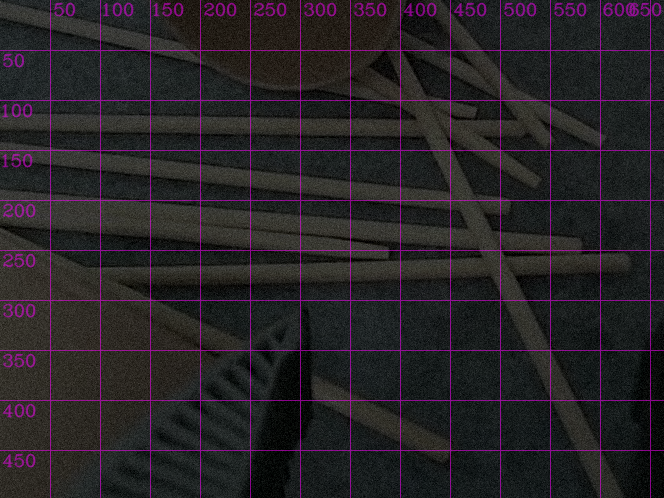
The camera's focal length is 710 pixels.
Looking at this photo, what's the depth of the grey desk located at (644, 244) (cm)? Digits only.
20.4
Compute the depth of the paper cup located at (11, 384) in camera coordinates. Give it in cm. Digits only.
13.0
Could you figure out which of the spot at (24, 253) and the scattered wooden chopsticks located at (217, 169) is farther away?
scattered wooden chopsticks located at (217, 169)
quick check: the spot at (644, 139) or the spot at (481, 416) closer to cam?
spot at (481, 416)
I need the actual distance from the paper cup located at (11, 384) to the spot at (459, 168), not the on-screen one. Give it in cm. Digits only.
13.0
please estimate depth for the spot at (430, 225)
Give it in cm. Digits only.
20.9
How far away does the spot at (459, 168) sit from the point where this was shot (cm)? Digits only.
20.9
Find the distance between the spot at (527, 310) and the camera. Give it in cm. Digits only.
19.0
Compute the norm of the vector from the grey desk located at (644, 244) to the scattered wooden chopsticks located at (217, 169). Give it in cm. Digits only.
12.9
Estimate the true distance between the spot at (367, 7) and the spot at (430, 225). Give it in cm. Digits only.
7.3
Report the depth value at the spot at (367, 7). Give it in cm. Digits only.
22.2
